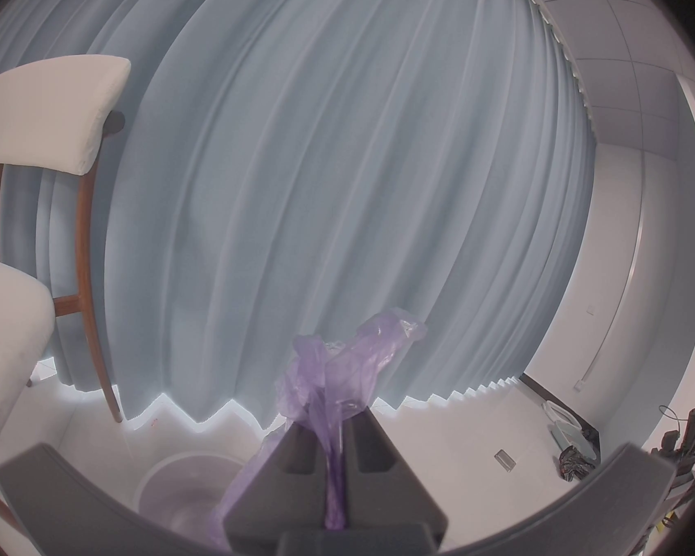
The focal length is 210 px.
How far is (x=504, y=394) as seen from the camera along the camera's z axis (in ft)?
4.50

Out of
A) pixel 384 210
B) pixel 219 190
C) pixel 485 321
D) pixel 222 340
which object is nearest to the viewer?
pixel 219 190

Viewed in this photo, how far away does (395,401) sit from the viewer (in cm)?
85.1

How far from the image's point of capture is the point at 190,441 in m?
0.40

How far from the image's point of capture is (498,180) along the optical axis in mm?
665

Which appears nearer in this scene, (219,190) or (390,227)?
(219,190)

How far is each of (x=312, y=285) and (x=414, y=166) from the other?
0.38 meters

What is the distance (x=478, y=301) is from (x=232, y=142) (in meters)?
1.02

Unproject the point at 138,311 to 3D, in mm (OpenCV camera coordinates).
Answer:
(-445, 73, 327)

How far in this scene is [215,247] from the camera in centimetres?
34.8

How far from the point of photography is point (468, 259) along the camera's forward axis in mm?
736

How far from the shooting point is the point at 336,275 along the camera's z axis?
56.3 cm

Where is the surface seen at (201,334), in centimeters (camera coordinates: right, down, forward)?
(-31.1, 12.2, 38.3)

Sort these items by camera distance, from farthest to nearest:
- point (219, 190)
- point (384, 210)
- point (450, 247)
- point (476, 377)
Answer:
1. point (476, 377)
2. point (450, 247)
3. point (384, 210)
4. point (219, 190)

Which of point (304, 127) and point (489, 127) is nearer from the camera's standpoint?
point (304, 127)

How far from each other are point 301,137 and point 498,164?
0.72 m

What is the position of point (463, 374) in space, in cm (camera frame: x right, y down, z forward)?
(64.0, 52.1, 102.5)

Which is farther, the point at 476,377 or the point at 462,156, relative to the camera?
the point at 476,377

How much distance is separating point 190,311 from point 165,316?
109mm

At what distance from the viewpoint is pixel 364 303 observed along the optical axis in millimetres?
549

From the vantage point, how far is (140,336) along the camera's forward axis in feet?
1.13

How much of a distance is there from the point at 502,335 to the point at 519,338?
0.31m

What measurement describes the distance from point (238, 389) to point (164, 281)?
39.2cm
